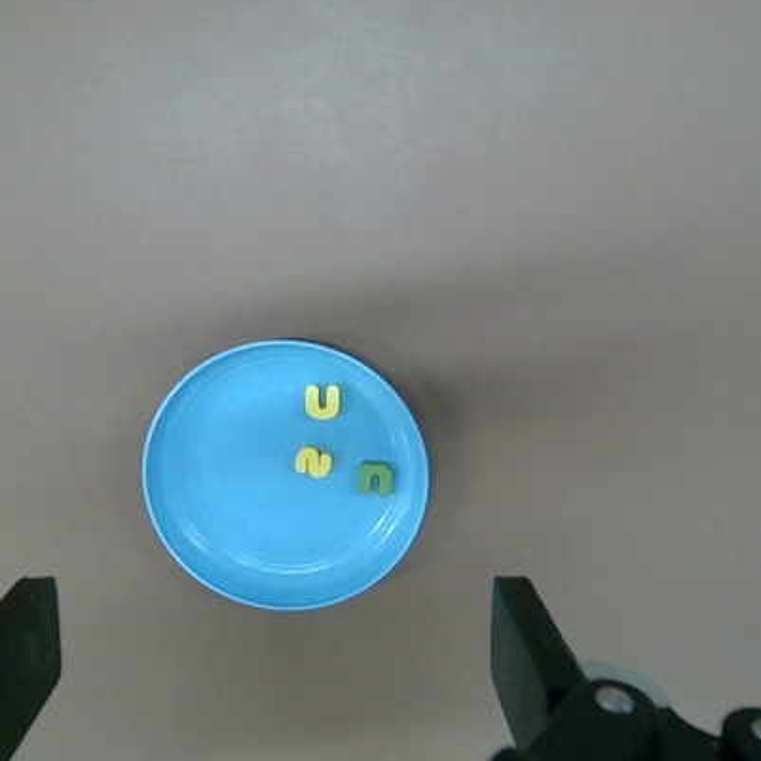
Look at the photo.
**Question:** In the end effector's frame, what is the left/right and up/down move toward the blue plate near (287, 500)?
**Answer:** Move the gripper 17 mm to the left and 104 mm down.

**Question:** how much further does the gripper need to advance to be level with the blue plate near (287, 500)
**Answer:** Around 359 mm to go.

